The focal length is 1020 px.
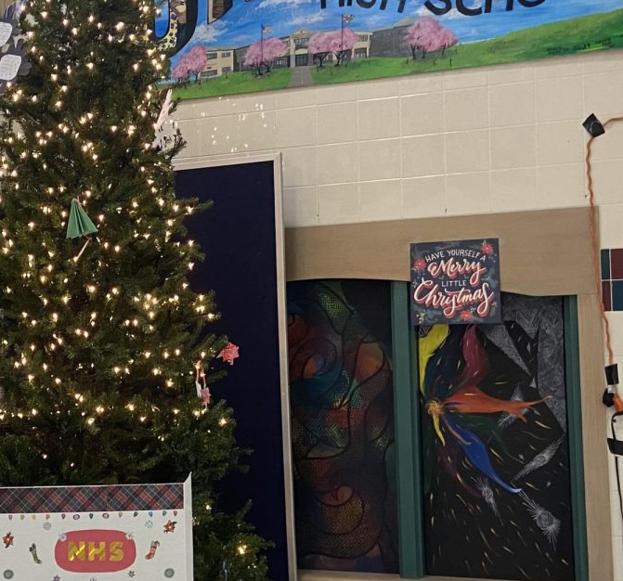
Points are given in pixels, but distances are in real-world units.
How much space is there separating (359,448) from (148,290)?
138 centimetres

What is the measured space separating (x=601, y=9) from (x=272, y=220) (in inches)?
61.8

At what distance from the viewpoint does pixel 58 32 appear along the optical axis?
360 cm

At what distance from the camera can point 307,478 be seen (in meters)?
4.49

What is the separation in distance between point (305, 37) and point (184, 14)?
0.61 metres

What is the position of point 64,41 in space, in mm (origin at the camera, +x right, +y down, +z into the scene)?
(-882, -890, 3617)

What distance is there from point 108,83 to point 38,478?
1398 millimetres

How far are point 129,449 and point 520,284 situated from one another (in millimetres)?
1717

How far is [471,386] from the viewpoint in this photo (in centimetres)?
433

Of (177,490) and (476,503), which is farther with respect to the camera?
(476,503)

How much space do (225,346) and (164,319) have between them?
0.36m

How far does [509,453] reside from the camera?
428 centimetres

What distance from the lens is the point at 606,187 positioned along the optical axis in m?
4.16

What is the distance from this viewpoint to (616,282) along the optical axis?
412 centimetres

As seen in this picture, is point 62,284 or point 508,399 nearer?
point 62,284

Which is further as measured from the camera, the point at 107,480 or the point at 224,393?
the point at 224,393

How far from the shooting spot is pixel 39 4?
3.63 meters

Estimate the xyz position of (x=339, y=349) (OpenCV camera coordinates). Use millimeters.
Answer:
(120, 257, 4483)

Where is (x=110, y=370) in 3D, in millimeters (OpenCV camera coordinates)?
(-667, 266, 3357)

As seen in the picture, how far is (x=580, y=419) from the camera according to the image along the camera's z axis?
164 inches

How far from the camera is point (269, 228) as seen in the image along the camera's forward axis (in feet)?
14.2
